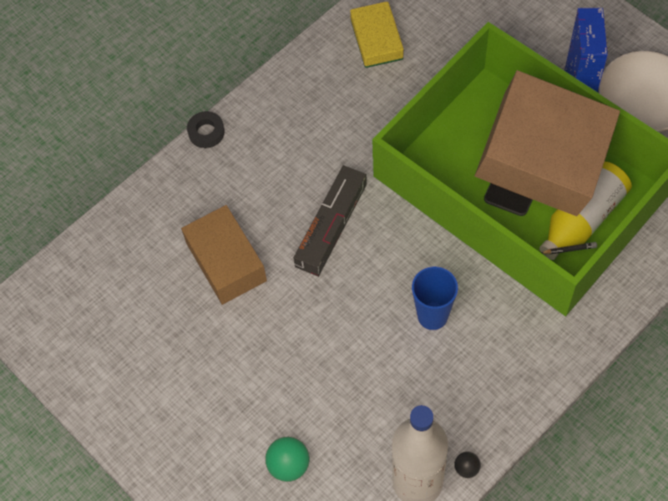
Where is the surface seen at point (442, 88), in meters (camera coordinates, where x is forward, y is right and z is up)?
(2.054, 0.182, 0.270)

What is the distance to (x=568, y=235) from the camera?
6.380ft

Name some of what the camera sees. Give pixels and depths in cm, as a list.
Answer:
- ball (467, 464): 180.6 cm
- pen (570, 248): 193.9 cm

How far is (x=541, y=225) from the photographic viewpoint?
201.5cm

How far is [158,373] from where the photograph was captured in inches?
76.10

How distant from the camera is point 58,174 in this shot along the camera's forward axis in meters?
2.818

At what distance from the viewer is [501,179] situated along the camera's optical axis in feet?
6.313

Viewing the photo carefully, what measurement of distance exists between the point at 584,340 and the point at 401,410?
31.0cm

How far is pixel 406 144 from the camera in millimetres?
2077

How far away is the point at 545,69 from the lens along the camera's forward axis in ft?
6.643

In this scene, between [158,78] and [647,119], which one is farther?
[158,78]

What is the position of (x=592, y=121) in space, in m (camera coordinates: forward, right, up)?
(1.918, 0.404, 0.201)

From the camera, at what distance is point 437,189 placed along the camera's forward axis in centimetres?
193.1

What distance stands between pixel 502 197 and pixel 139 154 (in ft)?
3.578

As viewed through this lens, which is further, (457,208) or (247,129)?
(247,129)

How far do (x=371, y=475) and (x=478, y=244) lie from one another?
0.411 metres

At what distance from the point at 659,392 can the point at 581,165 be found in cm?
81.5

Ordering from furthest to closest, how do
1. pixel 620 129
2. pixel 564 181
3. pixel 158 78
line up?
1. pixel 158 78
2. pixel 620 129
3. pixel 564 181
